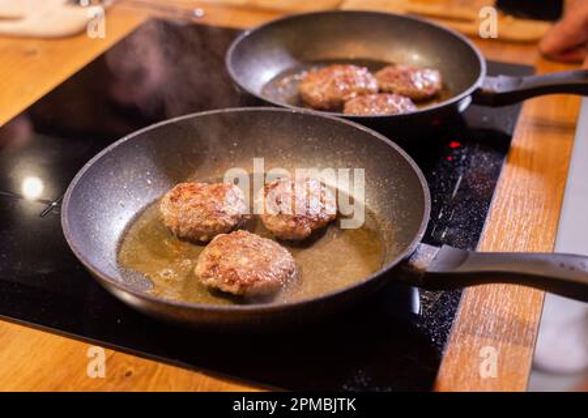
Can you see whether the pan rim at (242,307) or pixel (396,128) is farther from the camera? Tell me briefly.
Looks like pixel (396,128).

camera to the browned meat patty at (245,264) longer than camera to pixel (8,81)? (Y/N)
N.

is pixel (570,261) closer than 1 meter to the camera
(Y/N)
Y.

How far does pixel (346,273) lie from the point of view of this shot? A rough figure will do. Tell me briefly.
Looks like 0.82 meters.

How far do you reckon the pan rim at (242,307) is from the browned meat patty at (245,264)? A rough figure will do. Tell me briefly.
Straight line: 0.09 meters.

